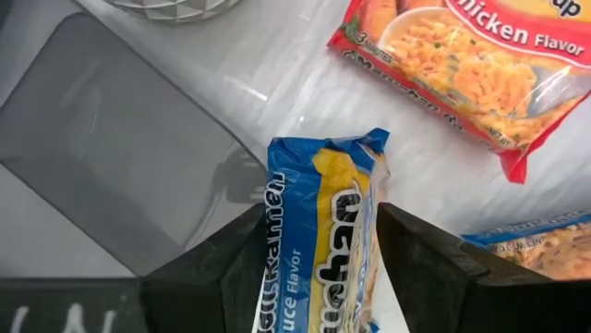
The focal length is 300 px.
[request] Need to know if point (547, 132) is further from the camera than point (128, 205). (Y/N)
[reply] N.
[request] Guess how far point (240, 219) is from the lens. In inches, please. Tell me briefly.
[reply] Maybe 3.6in.
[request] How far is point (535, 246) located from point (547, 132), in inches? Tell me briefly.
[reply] Somewhere around 2.3in.
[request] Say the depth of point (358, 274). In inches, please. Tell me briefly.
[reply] Roughly 4.1in from the viewpoint.
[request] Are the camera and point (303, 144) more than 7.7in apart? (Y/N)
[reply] N.
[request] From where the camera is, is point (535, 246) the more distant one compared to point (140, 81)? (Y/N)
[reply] N.
